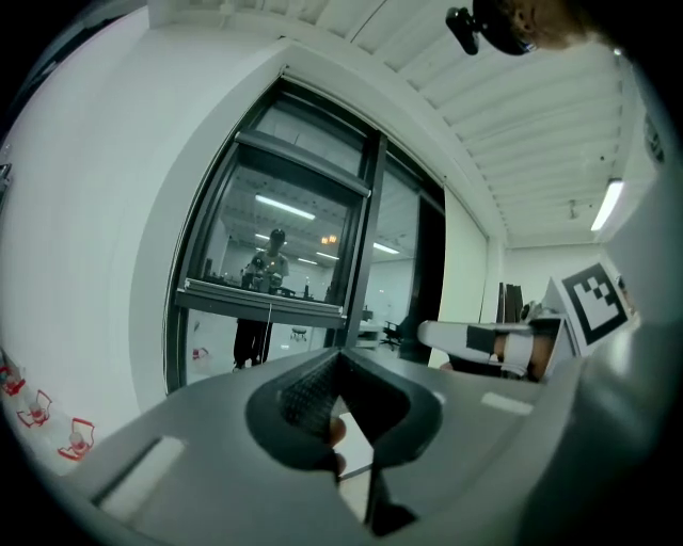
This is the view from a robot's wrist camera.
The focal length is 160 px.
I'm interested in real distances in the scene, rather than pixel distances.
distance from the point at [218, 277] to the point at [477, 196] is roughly 2.425 m
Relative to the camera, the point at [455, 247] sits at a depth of 1.311 m.
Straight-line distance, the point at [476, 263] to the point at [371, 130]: 1.931 m.
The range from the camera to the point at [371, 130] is 0.958 m.
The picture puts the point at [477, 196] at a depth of 1.426 m.
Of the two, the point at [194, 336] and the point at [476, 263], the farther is the point at [476, 263].
